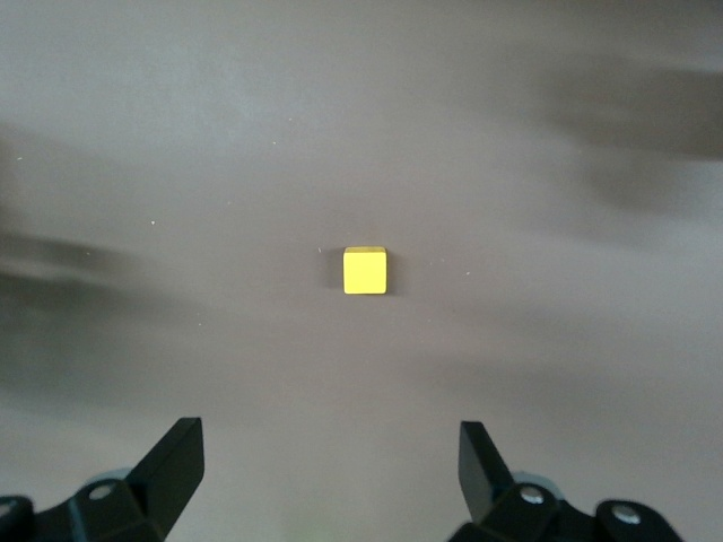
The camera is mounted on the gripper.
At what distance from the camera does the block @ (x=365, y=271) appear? 516 millimetres, roughly.
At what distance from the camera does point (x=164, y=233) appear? 567 millimetres, roughly.
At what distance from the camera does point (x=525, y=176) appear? 528 millimetres, roughly.
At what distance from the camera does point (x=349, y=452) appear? 624 millimetres, roughly.
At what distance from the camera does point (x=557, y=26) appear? 490 millimetres, roughly.
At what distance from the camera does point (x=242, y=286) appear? 578 millimetres, roughly.
